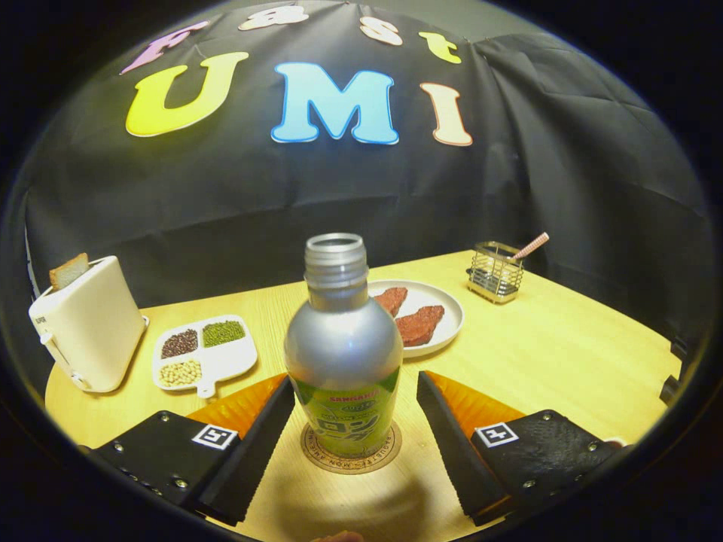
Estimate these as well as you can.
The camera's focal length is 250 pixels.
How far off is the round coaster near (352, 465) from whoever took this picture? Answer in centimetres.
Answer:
Somewhere near 12.9 cm.
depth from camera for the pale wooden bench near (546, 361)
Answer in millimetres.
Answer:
About 230 mm from the camera.
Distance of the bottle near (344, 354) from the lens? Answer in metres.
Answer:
About 0.093 m.
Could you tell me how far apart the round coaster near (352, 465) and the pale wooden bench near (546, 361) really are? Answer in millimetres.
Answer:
approx 267 mm
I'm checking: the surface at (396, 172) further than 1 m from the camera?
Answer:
no
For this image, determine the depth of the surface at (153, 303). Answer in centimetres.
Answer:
Its depth is about 39.7 cm.
